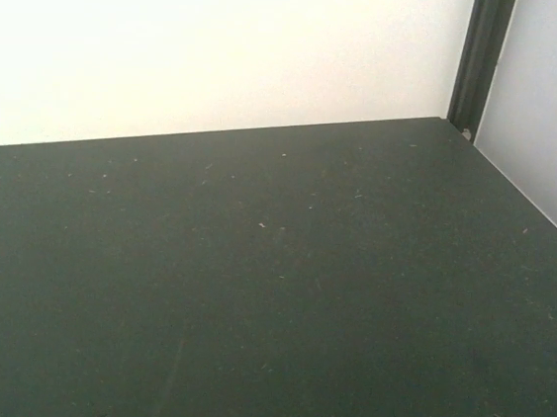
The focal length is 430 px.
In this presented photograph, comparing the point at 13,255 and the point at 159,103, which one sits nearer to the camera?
the point at 13,255

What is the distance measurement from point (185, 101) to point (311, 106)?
0.458ft

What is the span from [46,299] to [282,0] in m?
0.333

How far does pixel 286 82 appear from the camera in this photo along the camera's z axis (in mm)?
466

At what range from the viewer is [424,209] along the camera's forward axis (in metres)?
0.351

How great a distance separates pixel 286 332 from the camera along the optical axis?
0.254m

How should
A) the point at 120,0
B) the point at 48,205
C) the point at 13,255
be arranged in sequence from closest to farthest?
the point at 13,255 → the point at 48,205 → the point at 120,0

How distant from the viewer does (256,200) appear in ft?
1.196

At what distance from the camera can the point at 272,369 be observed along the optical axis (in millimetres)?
235

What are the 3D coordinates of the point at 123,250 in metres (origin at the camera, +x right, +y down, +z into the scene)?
(-0.112, 0.031, 0.315)

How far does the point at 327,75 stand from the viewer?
1.530 ft

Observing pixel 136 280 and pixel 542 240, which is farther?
pixel 542 240

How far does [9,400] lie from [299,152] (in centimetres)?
30.5

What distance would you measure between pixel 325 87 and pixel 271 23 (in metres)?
0.092

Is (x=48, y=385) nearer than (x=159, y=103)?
Yes

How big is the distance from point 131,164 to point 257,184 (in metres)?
0.127

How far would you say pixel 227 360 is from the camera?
0.240 metres

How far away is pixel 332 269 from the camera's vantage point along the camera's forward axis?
11.70 inches

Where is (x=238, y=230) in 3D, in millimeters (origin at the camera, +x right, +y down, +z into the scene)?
(-30, 17, 332)

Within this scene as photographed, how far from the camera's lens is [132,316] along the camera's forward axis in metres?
0.265

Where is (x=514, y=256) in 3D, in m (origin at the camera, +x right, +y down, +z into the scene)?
(0.173, 0.035, 0.306)

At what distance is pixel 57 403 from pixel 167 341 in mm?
61

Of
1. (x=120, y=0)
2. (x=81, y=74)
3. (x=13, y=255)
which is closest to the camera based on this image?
(x=13, y=255)
